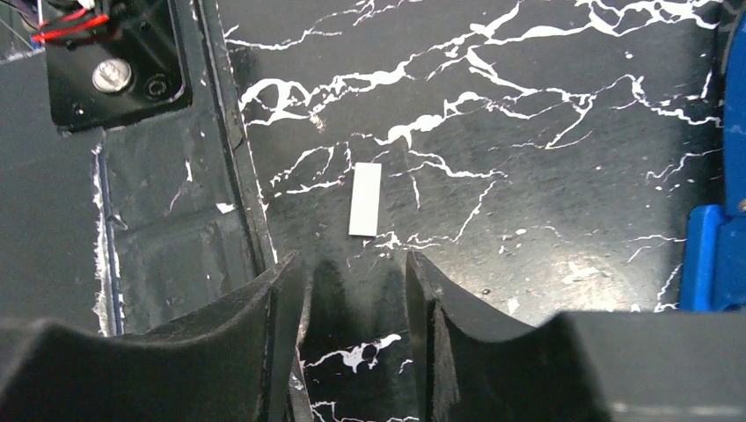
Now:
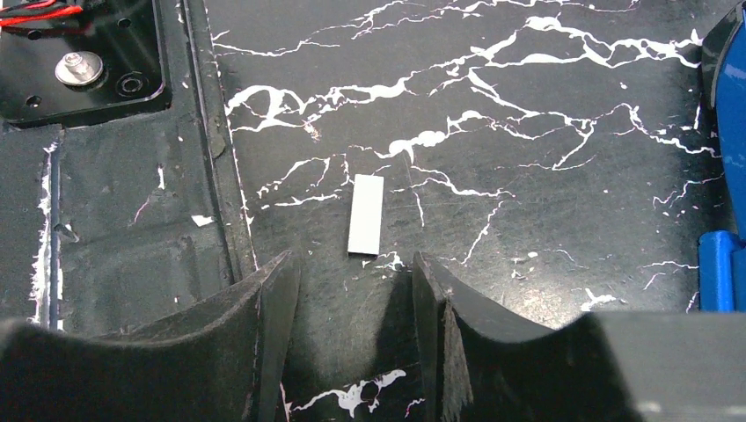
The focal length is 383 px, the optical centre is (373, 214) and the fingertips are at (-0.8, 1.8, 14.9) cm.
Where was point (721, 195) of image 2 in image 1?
[720, 167]
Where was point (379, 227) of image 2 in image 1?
[377, 211]
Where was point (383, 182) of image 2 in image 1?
[381, 169]
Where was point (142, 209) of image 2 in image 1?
[175, 200]
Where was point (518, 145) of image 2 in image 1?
[513, 125]
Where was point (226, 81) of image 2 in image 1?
[238, 76]
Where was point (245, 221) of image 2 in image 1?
[262, 207]
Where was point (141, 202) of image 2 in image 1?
[174, 193]
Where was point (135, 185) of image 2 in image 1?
[167, 178]
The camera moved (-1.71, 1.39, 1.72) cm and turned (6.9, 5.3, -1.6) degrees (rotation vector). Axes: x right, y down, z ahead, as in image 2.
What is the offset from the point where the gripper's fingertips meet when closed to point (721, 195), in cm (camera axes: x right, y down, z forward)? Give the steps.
Match in image 1: (720, 167)
Lens distortion: small
With the camera's turn undone = (720, 167) rotated by (-6.9, -5.3, 1.6) degrees = (659, 224)
Disparity in x = 659 - 721 = -62 px
Pixels from centre = 659 - 373 = 286 px
Depth = (focal length * move right - pixels from centre * move ahead) / disparity = (383 * (-1.71) - 286 * 1.72) / (-62) = (-654.93 - 491.92) / (-62) = -1146.85 / (-62) = 18.5 cm
Right of the camera: about 17.1 cm
Down from the camera: about -0.9 cm
From the fingertips = (right, down, depth) - fingertips = (17.1, -0.9, 18.5) - (-0.8, 1.8, 14.9) = (17.9, -2.7, 3.6) cm
Would closing now pinch that exact spot? no
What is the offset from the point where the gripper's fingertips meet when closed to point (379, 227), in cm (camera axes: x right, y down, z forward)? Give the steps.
Match in image 1: (377, 211)
Lens distortion: small
With the camera's turn undone = (377, 211) rotated by (-6.9, -5.3, 1.6) degrees = (341, 257)
Disparity in x = 341 - 379 = -38 px
Pixels from centre = 341 - 373 = -32 px
Depth = (focal length * move right - pixels from centre * move ahead) / disparity = (383 * (-1.71) - (-32) * 1.72) / (-38) = (-654.93 - (-55.04)) / (-38) = -599.89 / (-38) = 15.8 cm
Right of the camera = (x - centre x) * depth / focal length = (379 - 373) * 15.8 / 383 = 0.2 cm
Down from the camera = (y - centre y) * depth / focal length = (227 - 214) * 15.8 / 383 = 0.5 cm
From the fingertips = (right, down, depth) - fingertips = (0.2, 0.5, 15.8) - (-0.8, 1.8, 14.9) = (1.0, -1.3, 0.9) cm
Would closing now pinch that exact spot? maybe
